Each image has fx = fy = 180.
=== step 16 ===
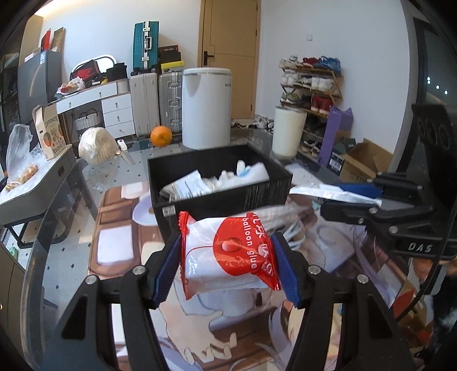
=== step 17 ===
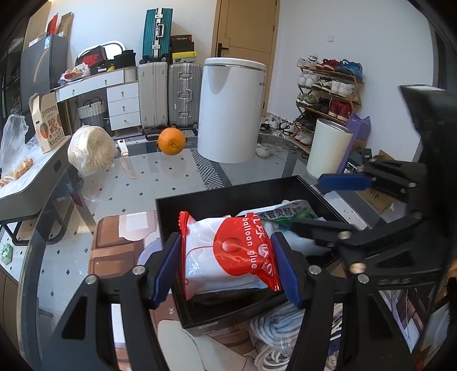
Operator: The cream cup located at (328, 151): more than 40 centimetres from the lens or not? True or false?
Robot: false
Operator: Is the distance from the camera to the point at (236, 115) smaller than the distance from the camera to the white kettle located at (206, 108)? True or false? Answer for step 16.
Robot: false
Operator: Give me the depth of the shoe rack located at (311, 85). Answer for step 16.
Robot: The shoe rack located at (311, 85) sits about 127.8 centimetres away.
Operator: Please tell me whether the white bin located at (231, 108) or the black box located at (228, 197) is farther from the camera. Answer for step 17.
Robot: The white bin is the farther one.
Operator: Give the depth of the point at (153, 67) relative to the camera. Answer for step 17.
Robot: It's roughly 127.0 centimetres from the lens.
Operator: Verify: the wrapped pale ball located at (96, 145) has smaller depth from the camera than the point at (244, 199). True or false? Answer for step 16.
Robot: false
